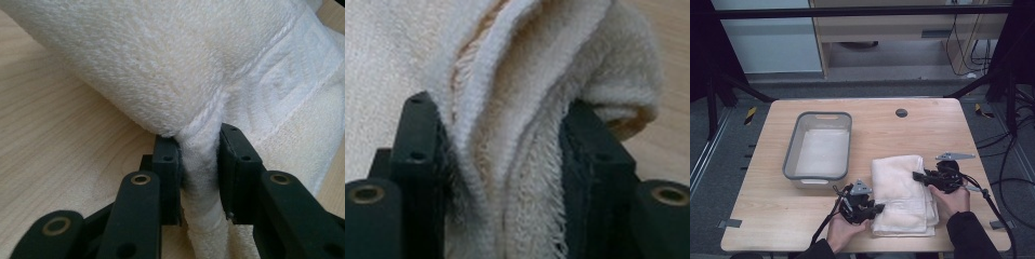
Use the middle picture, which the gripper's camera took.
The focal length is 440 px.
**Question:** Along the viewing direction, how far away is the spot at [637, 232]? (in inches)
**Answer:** 2.8 in

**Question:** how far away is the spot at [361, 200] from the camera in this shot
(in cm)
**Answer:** 6.6 cm

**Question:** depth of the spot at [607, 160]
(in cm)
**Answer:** 7.5 cm

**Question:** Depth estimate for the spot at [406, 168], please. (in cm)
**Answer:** 7.0 cm

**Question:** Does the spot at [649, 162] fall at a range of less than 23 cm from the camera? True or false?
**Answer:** True

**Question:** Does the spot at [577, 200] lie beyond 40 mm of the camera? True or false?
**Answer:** True

